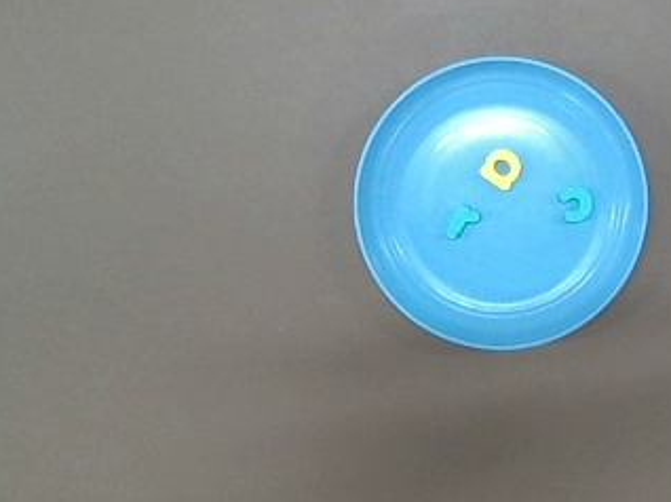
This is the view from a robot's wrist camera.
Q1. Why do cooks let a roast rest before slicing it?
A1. Resting helps the meat hold on to its juices when it's cut.

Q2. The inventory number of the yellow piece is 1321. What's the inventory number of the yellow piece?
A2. 1321

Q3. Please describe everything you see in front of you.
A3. A blue plate sits toward the right on a plain, brownish-grey surface. On it are three small letter-shaped pieces, one yellow and two teal. The rest of the surface is empty.

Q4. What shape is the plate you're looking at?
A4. Round

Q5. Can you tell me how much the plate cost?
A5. I can't tell what the plate cost just by looking at it.

Q6. Can you measure the blue plate seen at [425, 279] to the surface at [499, 431]?
A6. 12.5 cm or so.

